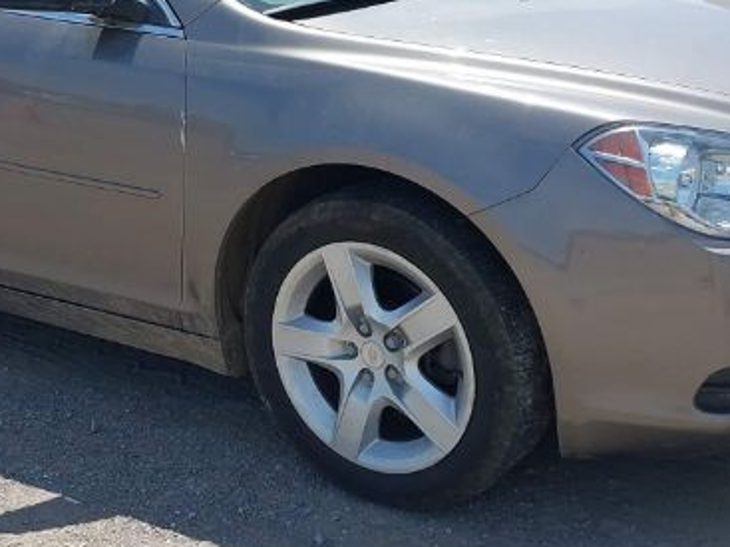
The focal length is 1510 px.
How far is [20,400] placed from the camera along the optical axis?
4279 mm

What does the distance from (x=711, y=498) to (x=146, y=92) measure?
1.68 meters

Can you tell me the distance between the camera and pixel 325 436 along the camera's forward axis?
3659 mm

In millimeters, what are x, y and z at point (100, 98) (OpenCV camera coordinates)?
(-675, -445, 3790)

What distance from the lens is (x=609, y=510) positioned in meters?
3.62

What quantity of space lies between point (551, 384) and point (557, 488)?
448mm

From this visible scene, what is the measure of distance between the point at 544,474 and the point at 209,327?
0.90m

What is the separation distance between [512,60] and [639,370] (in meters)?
0.75

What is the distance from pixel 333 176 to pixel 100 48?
0.74 m

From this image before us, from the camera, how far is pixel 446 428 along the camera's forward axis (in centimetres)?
346

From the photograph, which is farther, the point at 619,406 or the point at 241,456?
the point at 241,456

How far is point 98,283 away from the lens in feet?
13.0

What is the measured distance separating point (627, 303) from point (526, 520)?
66 cm

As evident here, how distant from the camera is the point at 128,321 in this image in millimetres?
3949

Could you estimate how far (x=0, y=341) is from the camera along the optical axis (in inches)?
186

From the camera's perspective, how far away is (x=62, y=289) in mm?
4039

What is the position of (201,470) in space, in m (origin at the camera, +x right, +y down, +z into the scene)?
(-0.42, 0.50, 3.86)

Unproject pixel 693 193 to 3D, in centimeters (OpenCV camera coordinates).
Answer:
(68, -17, 318)

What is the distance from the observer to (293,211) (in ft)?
12.0

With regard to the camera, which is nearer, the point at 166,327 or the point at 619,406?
the point at 619,406

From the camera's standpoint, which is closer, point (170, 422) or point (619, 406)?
point (619, 406)
